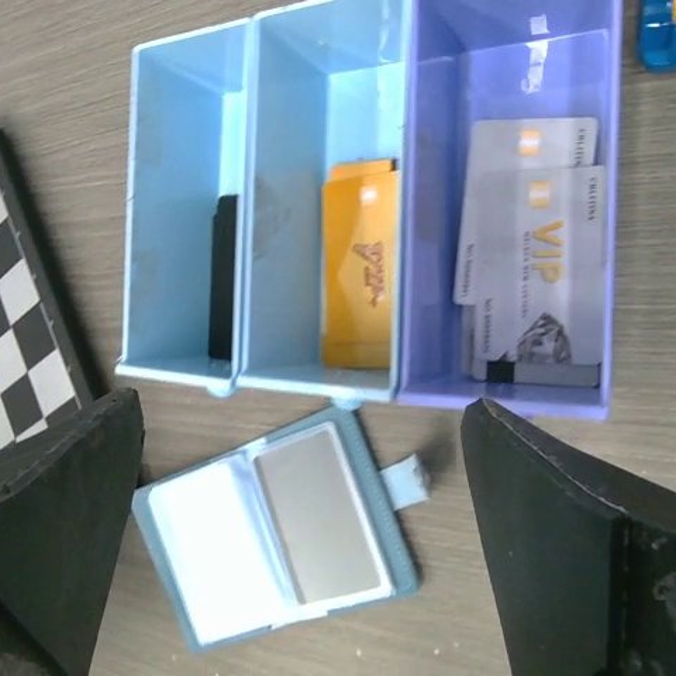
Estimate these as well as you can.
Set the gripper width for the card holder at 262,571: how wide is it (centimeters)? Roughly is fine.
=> Probably around 10 cm.
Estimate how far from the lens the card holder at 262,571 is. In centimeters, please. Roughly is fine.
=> Its depth is about 34 cm.
